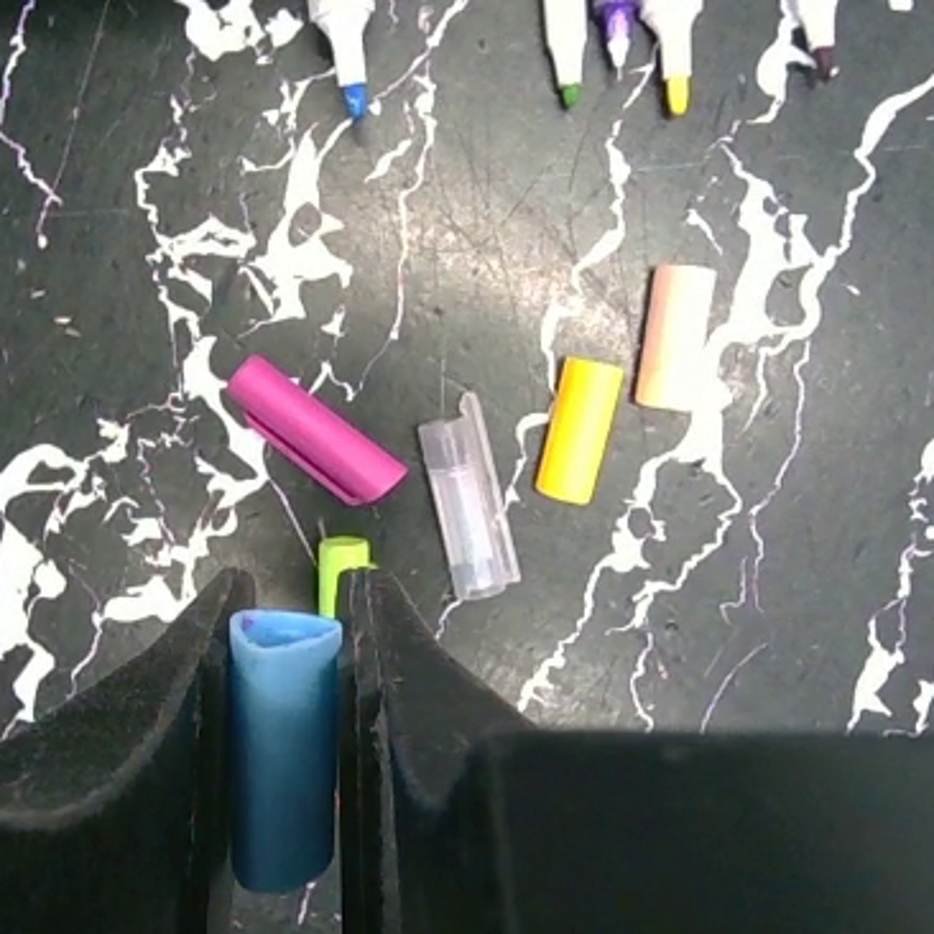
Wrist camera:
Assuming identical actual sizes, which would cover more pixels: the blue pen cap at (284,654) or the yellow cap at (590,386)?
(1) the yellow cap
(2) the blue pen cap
(2)
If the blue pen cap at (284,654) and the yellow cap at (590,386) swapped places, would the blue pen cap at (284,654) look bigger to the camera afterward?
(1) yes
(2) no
(2)
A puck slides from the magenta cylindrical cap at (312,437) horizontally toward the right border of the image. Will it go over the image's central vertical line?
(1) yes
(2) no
(1)
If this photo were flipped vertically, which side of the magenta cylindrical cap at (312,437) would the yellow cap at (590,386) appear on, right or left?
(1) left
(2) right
(2)
